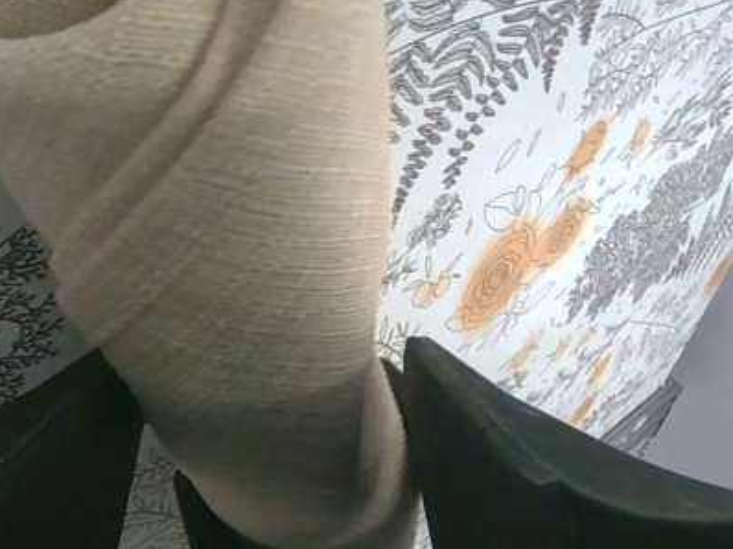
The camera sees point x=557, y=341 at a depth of 36cm.
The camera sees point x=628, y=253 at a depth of 37cm.
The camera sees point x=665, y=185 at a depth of 36cm.
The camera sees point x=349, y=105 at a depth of 9cm.
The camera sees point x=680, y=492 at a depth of 7cm.
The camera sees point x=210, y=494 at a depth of 13cm.
